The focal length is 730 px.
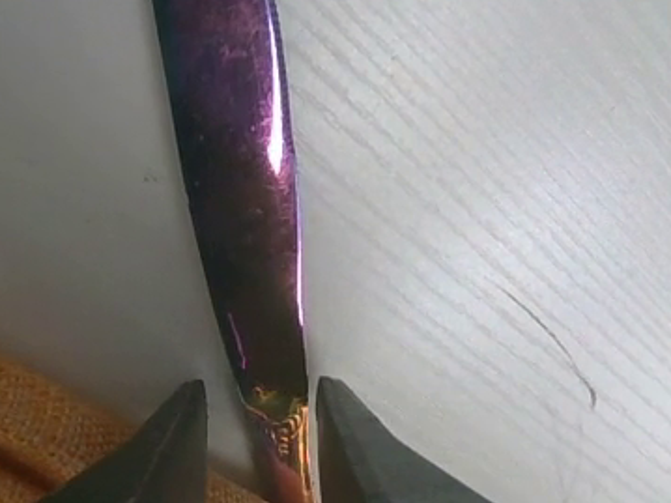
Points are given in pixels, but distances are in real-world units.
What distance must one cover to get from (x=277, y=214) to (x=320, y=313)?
27mm

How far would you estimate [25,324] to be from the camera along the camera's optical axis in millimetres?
134

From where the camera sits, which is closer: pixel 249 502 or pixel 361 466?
pixel 361 466

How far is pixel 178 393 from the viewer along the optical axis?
5.12 inches

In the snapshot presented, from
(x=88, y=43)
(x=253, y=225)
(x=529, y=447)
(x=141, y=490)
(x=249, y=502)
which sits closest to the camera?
(x=141, y=490)

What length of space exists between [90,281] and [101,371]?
0.81 inches

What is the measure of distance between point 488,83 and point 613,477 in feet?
0.412

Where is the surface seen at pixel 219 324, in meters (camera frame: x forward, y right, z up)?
(0.146, -0.023, -0.015)

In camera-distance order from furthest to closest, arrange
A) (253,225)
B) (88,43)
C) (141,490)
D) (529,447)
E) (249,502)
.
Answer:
(529,447)
(249,502)
(253,225)
(88,43)
(141,490)

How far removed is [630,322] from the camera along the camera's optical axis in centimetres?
18.1

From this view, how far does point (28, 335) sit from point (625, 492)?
17.0 cm

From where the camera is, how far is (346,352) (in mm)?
160

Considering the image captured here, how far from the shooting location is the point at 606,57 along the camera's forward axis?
0.480ft

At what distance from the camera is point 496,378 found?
17.7 centimetres

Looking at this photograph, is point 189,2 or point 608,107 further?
point 608,107

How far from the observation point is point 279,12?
0.124m

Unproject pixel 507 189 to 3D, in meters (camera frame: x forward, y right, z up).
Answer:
(0.153, 0.035, 0.012)

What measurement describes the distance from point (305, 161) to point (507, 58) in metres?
0.041

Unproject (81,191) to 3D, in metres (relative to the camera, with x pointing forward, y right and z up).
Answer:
(0.127, -0.045, 0.010)

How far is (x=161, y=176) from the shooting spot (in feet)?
0.428

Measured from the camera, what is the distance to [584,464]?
0.201m

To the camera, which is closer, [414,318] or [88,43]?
[88,43]
